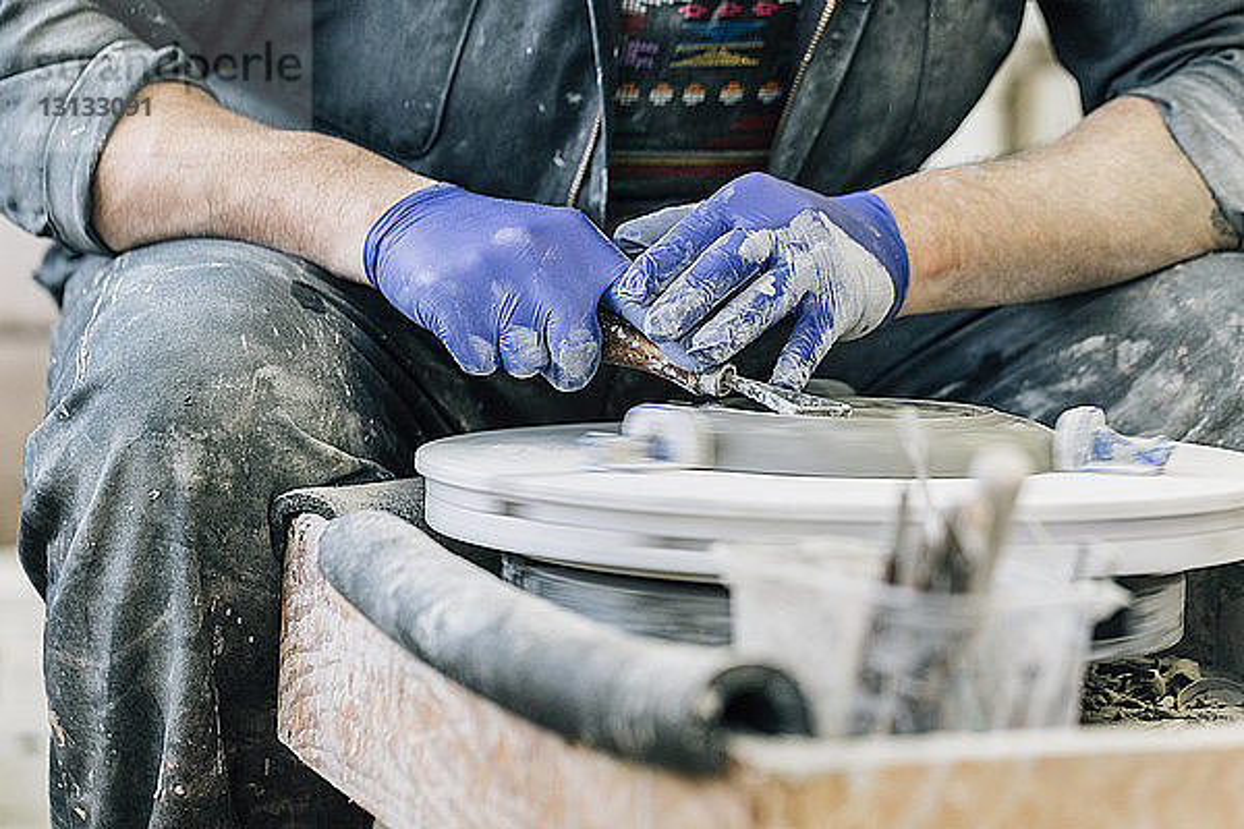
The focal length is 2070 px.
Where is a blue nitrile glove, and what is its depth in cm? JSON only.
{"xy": [764, 274], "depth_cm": 129.1}
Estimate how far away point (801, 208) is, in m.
1.32
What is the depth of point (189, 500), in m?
1.25
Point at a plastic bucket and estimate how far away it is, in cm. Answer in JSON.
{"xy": [915, 639], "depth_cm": 88.8}
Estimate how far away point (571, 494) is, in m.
1.11
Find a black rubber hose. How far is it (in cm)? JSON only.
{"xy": [556, 653], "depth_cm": 91.6}
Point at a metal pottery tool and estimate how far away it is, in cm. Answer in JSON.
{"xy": [710, 382], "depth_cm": 127.3}
